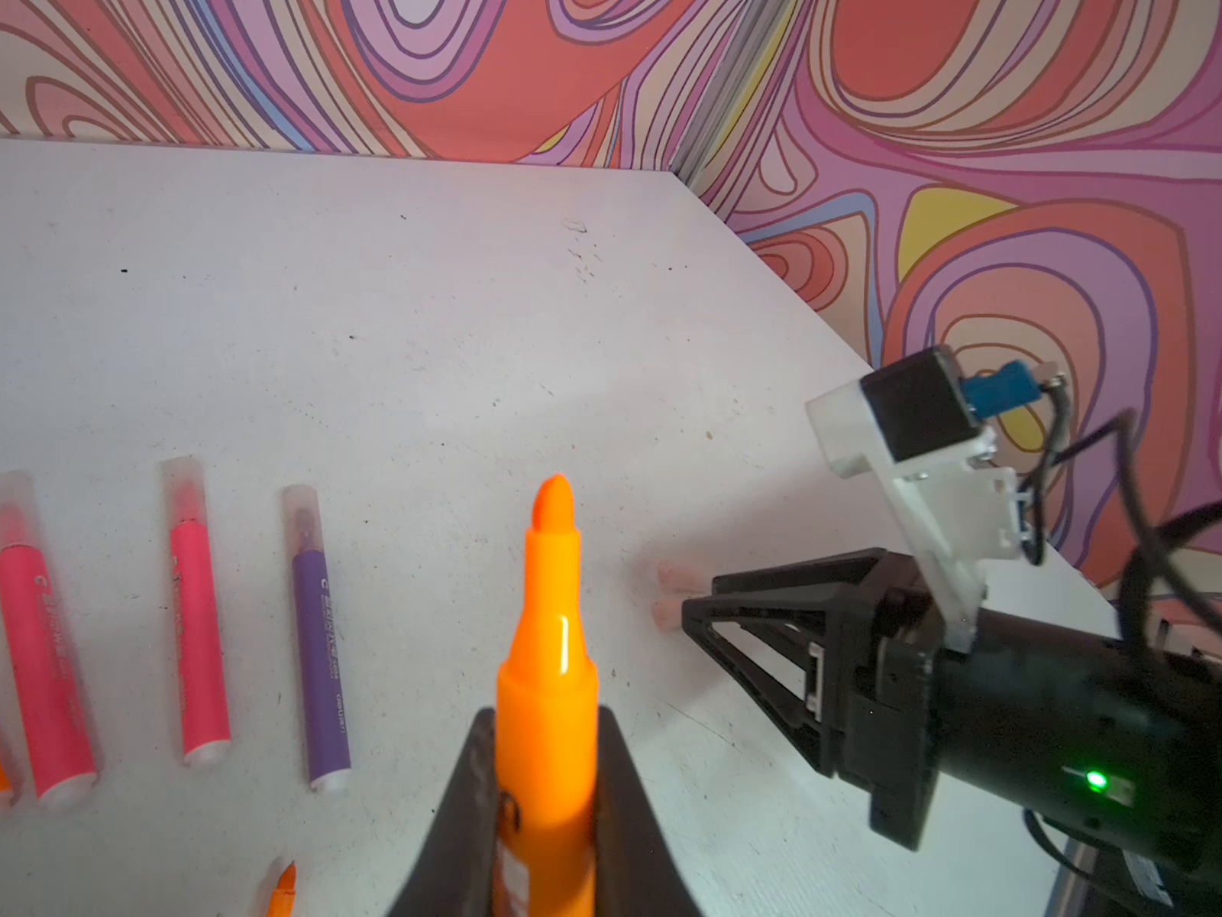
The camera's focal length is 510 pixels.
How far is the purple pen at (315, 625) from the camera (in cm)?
22.7
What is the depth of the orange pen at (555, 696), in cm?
7.2
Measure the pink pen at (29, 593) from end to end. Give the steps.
True span: about 14.2 cm
Edges: (6, 473), (70, 803)
Span in pixels = sqrt((70 - 6)^2 + (803 - 473)^2) = 336 px
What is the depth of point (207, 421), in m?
0.285
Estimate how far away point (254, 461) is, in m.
0.281
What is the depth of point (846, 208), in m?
0.650
